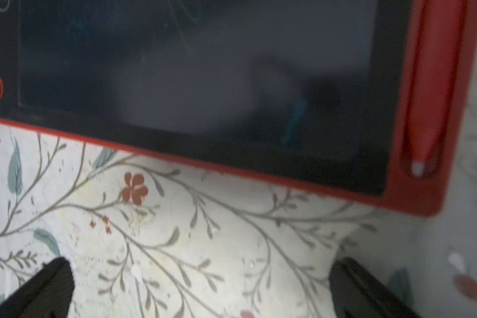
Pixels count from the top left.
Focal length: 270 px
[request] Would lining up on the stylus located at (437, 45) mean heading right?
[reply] Yep.
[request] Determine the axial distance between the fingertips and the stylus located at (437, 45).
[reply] About 0.8 inches.
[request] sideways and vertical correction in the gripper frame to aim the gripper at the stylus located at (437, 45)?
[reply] Right: 2.7 inches / up: 2.8 inches.
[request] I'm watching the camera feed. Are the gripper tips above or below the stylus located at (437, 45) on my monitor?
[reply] Below.
